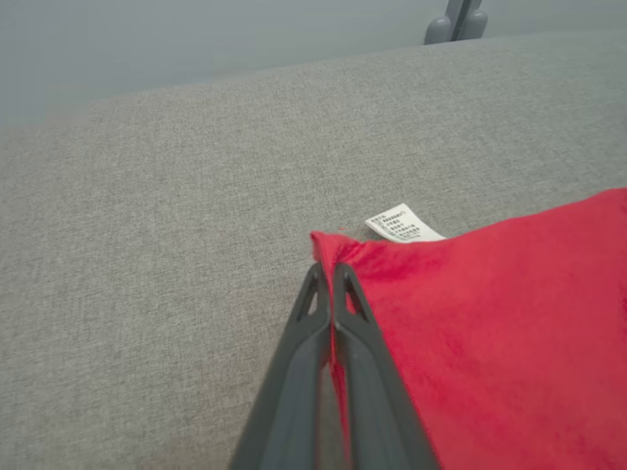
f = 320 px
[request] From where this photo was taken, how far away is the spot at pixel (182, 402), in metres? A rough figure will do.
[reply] 0.14
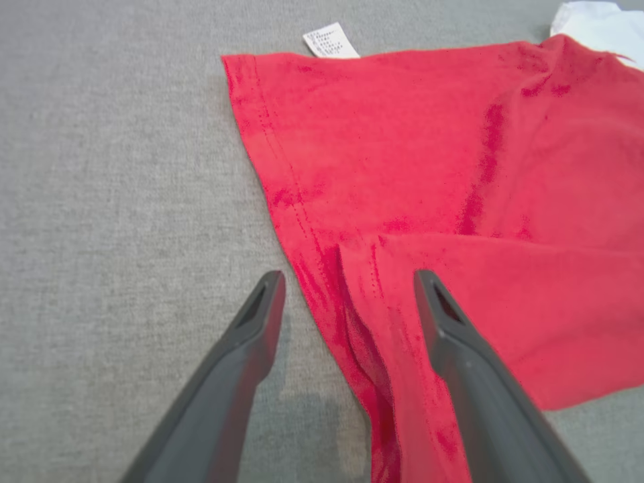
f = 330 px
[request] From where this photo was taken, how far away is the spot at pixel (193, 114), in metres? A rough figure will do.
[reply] 0.18
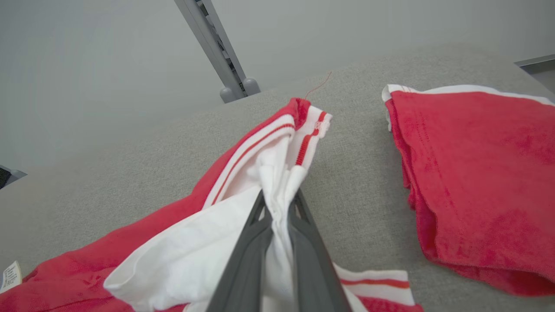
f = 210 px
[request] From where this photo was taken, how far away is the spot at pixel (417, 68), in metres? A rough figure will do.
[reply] 0.25
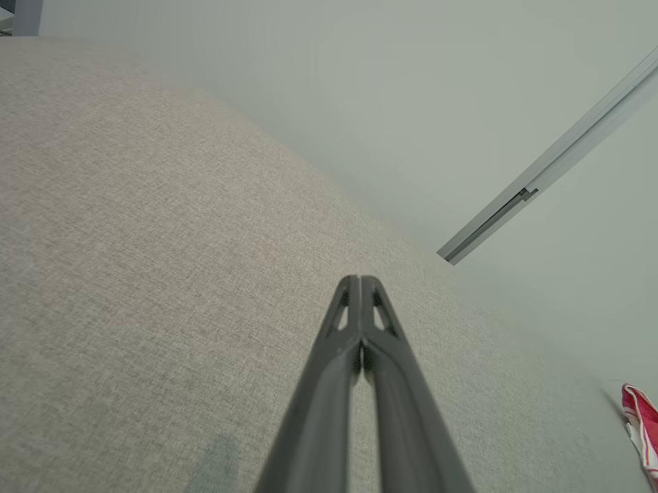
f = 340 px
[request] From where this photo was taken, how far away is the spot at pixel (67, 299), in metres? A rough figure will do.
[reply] 0.17
